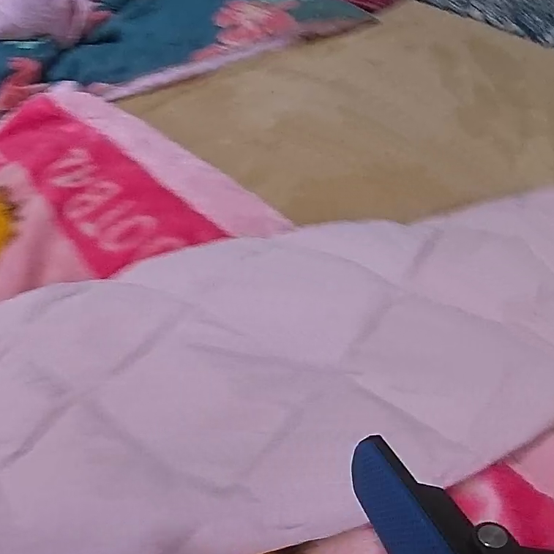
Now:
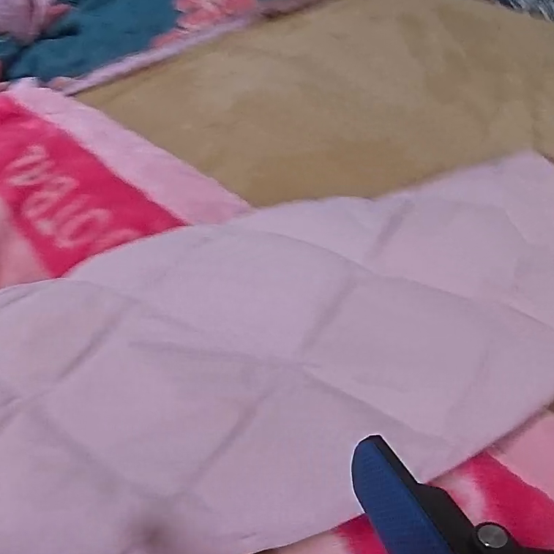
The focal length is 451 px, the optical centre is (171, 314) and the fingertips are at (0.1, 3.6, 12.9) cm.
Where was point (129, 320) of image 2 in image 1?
[183, 323]
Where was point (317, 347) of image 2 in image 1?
[358, 357]
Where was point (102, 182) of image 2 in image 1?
[147, 190]
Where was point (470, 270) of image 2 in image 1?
[496, 295]
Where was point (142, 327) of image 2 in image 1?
[196, 330]
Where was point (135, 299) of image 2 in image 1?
[188, 304]
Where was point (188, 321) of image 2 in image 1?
[240, 327]
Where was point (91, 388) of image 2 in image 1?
[147, 385]
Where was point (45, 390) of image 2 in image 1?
[98, 385]
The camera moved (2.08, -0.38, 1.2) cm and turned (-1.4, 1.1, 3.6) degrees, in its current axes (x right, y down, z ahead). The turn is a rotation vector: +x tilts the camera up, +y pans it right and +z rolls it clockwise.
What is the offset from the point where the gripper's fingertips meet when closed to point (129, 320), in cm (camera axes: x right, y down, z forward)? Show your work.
Same point in image 1: (183, 323)
Lens distortion: small
With the camera's turn undone = (183, 323) rotated by (1.4, -1.1, -3.6) degrees = (175, 311)
Disparity in x = 175 - 129 = 46 px
Pixels from centre = 175 - 171 = 4 px
Depth = (focal length * move right - pixels from centre * move ahead) / disparity = (451 * 2.08 - 4 * 1.2) / 46 = (938.08 - 4.8) / 46 = 933.28 / 46 = 20.3 cm
Right of the camera = (x - centre x) * depth / focal length = (129 - 171) * 20.3 / 451 = -1.9 cm
Down from the camera = (y - centre y) * depth / focal length = (320 - 314) * 20.3 / 451 = 0.3 cm
From the fingertips = (right, down, depth) - fingertips = (-1.9, 0.3, 20.3) - (0.1, 3.6, 12.9) = (-2.0, -3.3, 7.4) cm
Between the fingers? no
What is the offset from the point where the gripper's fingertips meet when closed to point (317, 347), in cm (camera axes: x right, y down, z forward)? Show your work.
Same point in image 1: (358, 357)
Lens distortion: too large to triangulate
Estimated depth: about 17.2 cm
Right of the camera: about 5.8 cm
Down from the camera: about 1.3 cm
From the fingertips = (right, down, depth) - fingertips = (5.8, 1.3, 17.2) - (0.1, 3.6, 12.9) = (5.7, -2.3, 4.3) cm
Between the fingers? no
